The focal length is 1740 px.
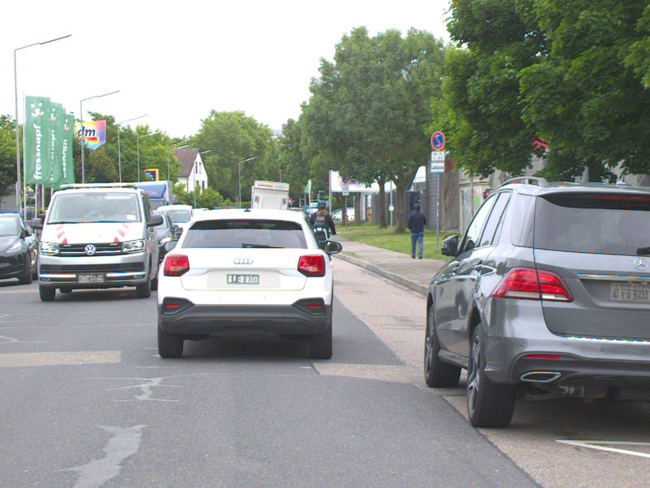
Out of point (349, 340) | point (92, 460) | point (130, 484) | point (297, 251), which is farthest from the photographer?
point (349, 340)

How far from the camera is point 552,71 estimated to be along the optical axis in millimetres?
34355

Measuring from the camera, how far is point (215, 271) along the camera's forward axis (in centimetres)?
1678

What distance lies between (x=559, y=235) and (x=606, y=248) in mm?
329

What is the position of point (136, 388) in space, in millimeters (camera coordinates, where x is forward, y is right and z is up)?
(14587, -1580, -1206)

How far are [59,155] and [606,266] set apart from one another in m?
69.2

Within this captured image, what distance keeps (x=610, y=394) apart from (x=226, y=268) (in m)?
5.82

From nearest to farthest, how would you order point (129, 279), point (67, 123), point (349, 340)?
point (349, 340)
point (129, 279)
point (67, 123)

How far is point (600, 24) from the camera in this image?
3238 centimetres

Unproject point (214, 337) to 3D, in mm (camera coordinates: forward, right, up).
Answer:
(16804, -1064, -900)

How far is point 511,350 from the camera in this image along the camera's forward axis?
11.5 meters

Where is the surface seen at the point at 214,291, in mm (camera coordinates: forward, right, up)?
(16713, -1057, -452)

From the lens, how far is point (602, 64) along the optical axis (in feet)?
110

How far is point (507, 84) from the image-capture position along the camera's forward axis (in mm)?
41665

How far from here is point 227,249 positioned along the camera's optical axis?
16797mm

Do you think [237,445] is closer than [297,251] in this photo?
Yes

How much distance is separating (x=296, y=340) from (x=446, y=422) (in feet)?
15.3

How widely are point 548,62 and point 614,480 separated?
31.7 m

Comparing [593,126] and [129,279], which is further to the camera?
[593,126]

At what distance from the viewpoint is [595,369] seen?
11.3 metres

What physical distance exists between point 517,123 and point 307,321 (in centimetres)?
2621

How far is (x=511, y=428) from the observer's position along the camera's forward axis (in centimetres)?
1200

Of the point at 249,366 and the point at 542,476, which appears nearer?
the point at 542,476
